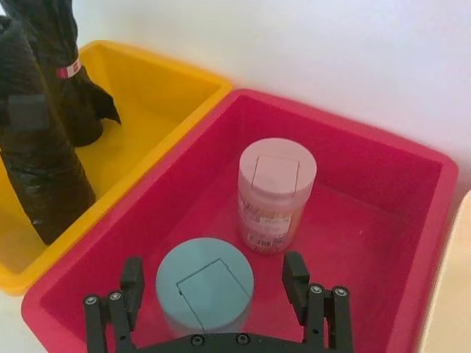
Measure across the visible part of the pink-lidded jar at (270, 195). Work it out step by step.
True span ≈ 4.6 cm
Opposite edges: (238, 195), (309, 195)
Span in pixels = 309 - 238 = 71 px
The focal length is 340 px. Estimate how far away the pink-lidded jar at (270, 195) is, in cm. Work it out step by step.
Distance from the camera = focal length * true span / span in pixels = 340 * 4.6 / 71 = 22.0 cm
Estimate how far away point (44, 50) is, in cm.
27.0
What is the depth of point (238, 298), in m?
0.16
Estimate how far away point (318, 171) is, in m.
0.30
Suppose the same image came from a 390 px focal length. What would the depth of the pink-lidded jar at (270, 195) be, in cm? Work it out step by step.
Distance from the camera = focal length * true span / span in pixels = 390 * 4.6 / 71 = 25.3 cm
